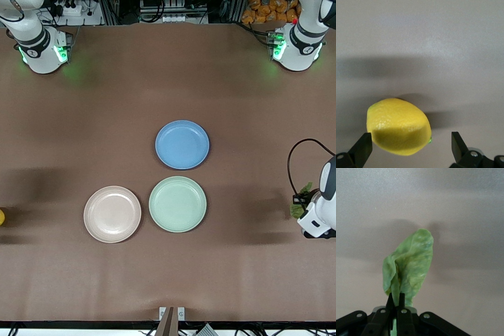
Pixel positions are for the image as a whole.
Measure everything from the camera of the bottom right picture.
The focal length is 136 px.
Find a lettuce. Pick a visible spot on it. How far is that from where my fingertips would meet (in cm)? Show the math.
Where the fingertips would meet: at (396, 304), depth ≈ 16.4 cm
Lettuce: at (409, 264), depth ≈ 15.2 cm
Forward = object depth − fingertip depth = 15.2 − 16.4 = -1.2 cm
Right of the fingertips ≈ 1.5 cm
Down from the fingertips ≈ -5.0 cm
Total distance = √(forward² + right² + down²) = √((-1.2)² + 1.5² + (-5.0)²) = 5.4 cm
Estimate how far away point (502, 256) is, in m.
0.202
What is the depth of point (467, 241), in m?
0.199
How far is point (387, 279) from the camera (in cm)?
14.8
